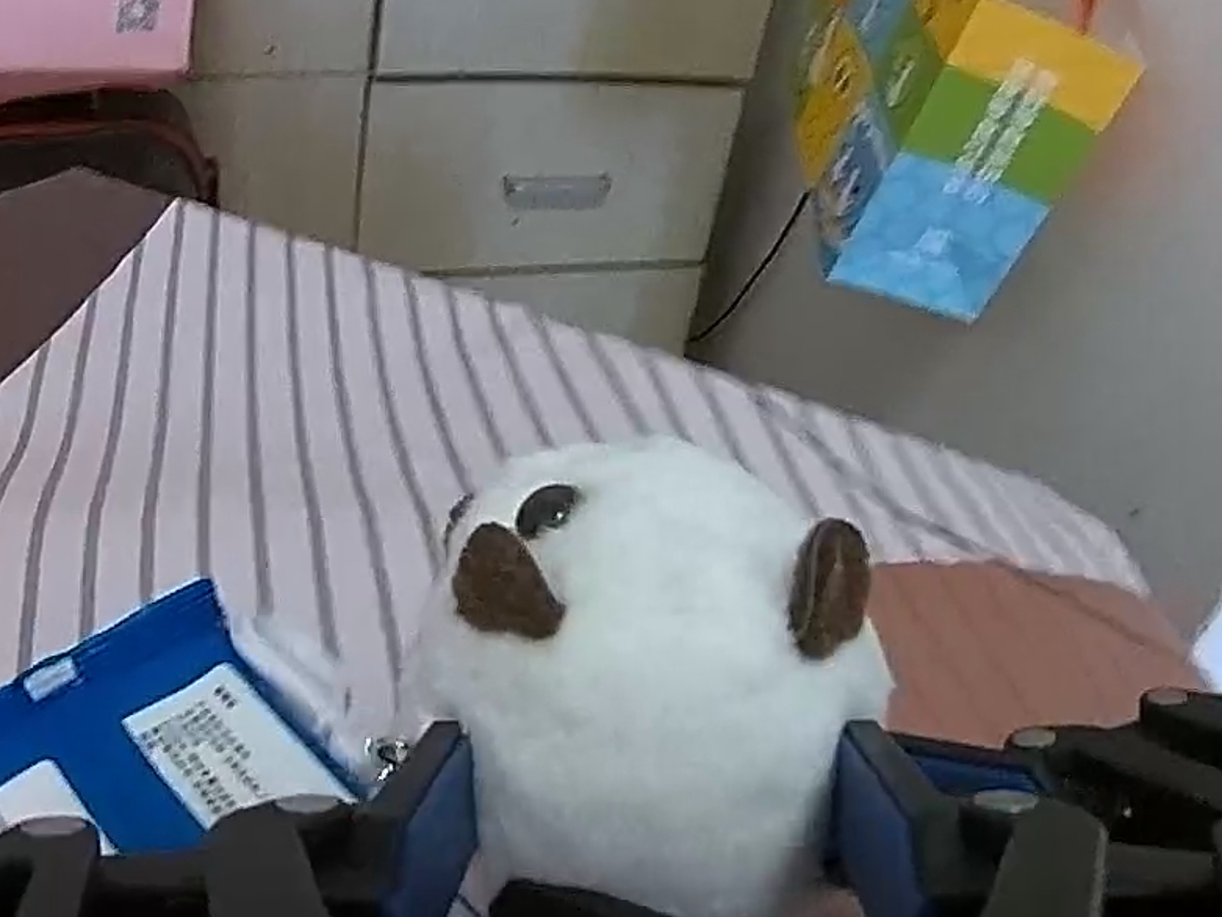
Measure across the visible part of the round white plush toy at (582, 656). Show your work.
Actual span ≈ 5.5 cm
Edge pixels: (425, 618), (848, 721)
Apparent span = √((848 − 425)² + (721 − 618)²) = 435 px
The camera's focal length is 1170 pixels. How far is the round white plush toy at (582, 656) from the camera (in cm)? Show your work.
Depth = focal length × actual span / apparent span = 1170 × 5.5 / 435 = 14.8 cm
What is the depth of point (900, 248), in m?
0.560
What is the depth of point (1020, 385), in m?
0.591
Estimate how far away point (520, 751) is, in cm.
13.2
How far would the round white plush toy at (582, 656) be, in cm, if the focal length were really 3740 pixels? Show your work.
Depth = focal length × actual span / apparent span = 3740 × 5.5 / 435 = 47.3 cm
